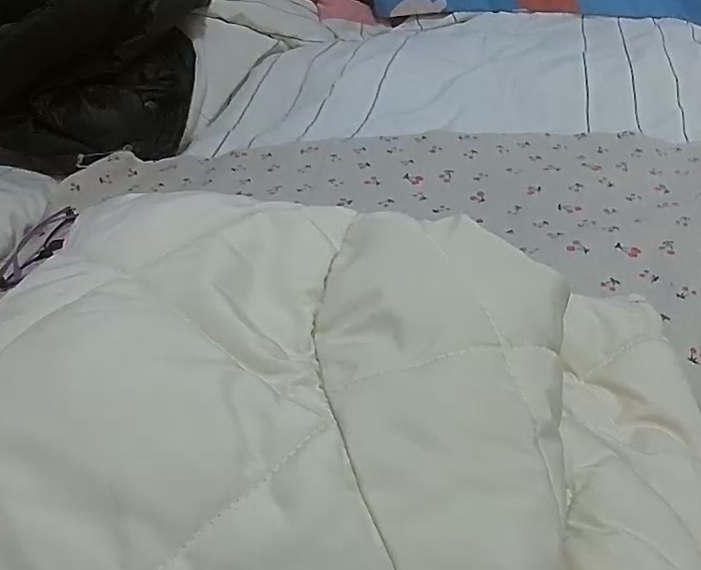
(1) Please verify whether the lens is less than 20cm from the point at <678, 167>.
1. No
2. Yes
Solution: 1.
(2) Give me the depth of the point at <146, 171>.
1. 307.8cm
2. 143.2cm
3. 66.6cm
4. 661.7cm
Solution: 3.
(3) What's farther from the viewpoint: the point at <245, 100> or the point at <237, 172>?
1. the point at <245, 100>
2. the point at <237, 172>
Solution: 1.
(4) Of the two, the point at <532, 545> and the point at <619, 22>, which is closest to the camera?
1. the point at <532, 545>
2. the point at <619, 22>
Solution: 1.
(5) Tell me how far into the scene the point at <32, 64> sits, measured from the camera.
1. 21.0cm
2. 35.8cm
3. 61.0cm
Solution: 3.
